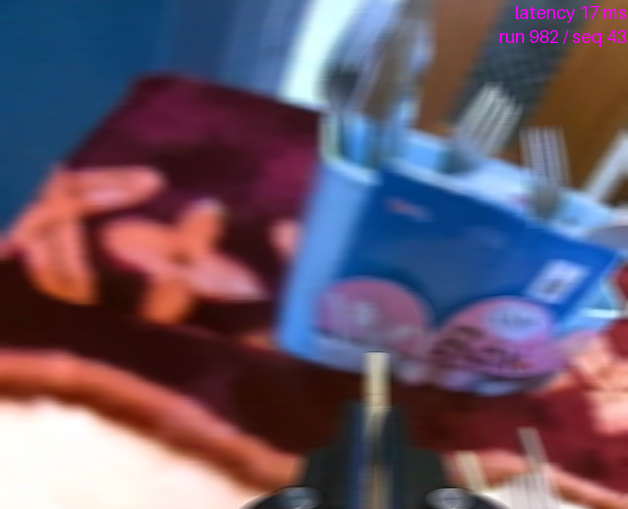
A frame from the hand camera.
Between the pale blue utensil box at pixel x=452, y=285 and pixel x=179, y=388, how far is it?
Best guess: 13.3 centimeters.
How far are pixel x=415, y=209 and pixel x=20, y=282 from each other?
I'd say 22.6 centimeters.
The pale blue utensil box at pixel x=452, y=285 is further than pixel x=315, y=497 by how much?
Depth difference is 10.2 centimeters.
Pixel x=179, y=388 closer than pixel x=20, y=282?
yes
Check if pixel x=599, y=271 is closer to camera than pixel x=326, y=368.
yes
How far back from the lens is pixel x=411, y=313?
Roughly 18.8 centimeters from the viewpoint.
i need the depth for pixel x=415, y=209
16.0 centimeters or so.
